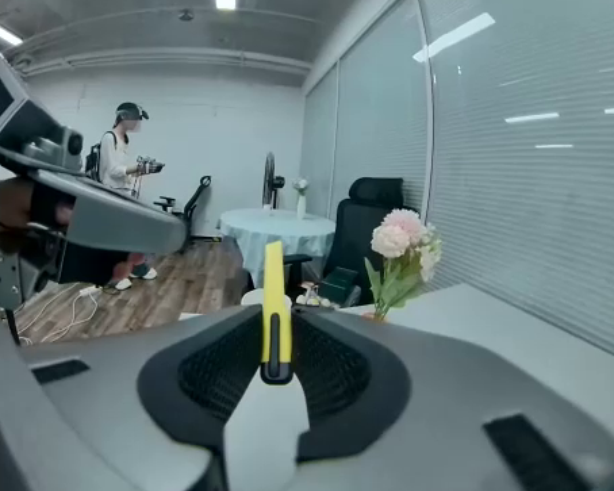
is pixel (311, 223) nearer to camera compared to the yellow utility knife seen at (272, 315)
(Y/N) N
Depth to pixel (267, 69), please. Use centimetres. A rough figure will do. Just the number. 246
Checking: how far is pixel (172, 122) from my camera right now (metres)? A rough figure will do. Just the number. 2.33
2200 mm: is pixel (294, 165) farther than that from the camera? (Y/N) Y
